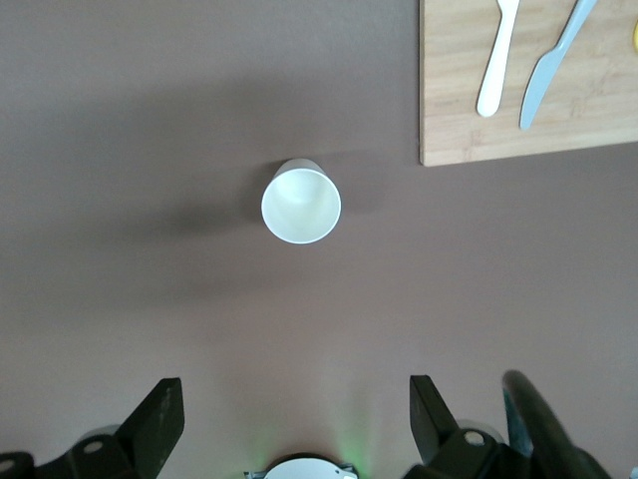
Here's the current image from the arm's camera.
- Express the cup's location in a fingertip-centered frame whose axes match the camera (x right, y down, z forward). Units: millimetres.
= (-10, -106, 275)
